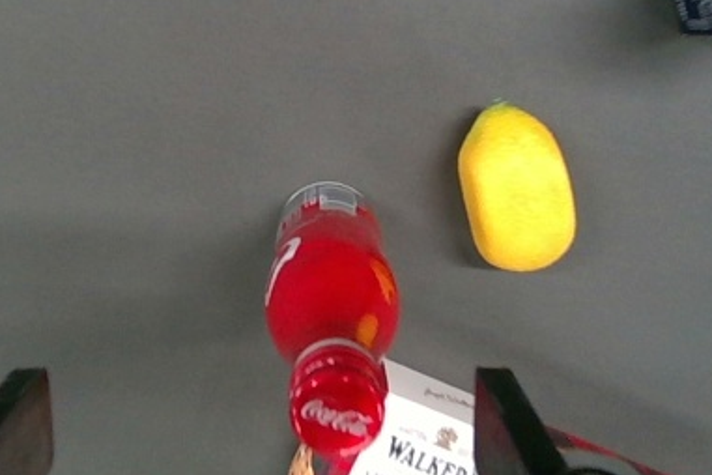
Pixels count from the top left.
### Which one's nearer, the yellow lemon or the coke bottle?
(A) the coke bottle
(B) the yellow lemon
A

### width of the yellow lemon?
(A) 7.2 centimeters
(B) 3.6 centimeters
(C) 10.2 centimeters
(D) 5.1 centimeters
D

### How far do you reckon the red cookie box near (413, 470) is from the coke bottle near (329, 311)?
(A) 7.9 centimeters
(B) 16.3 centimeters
B

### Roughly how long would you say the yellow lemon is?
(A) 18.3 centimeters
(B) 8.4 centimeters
B

